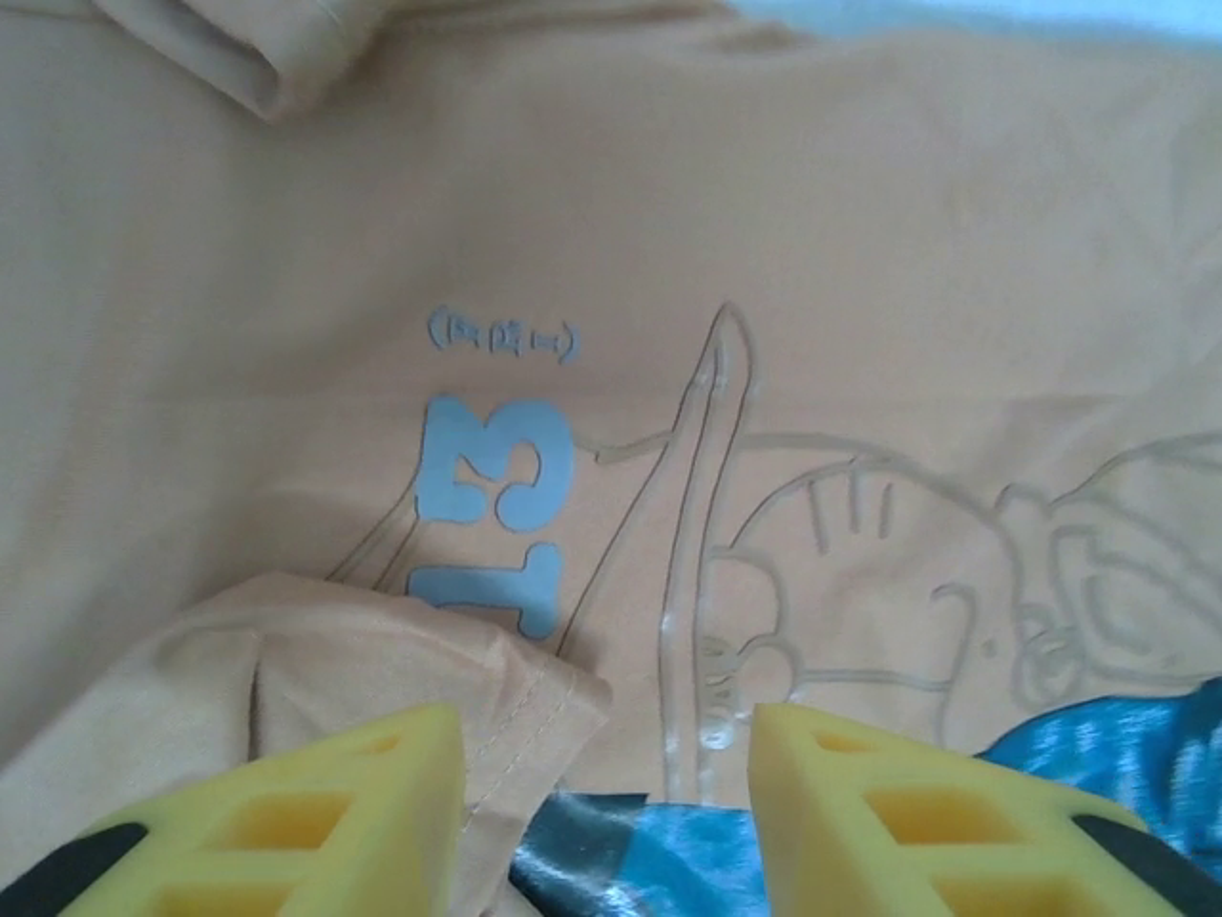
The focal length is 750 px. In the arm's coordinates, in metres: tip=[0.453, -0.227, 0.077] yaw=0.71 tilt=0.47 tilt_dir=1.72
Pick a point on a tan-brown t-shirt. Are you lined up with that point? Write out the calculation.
Tan-brown t-shirt: pixel (745, 362)
Spot straight below the gripper: (543, 645)
Error right in the picture ≈ 0.041 m
Error up in the picture ≈ 0.051 m
Picture right, in the arm's axes = (cos(yaw), sin(yaw)) = (cos(0.71), sin(0.71)) = (0.758, 0.652)
Picture up, in the arm's axes = (-sin(yaw), cos(yaw)) = (-0.652, 0.758)
Move = error right * picture right + error up * picture up = 0.041 * (0.758, 0.652) + 0.051 * (-0.652, 0.758) = (-0.002, 0.065) m
Goal = tip + move = (0.453, -0.227) + (-0.002, 0.065) = (0.451, -0.162) m
Length of the move = sqrt((-0.002)^2 + 0.065^2) = 0.065 m
Lined up (within 0.02 m)? 0.065 >= 0.02, so no
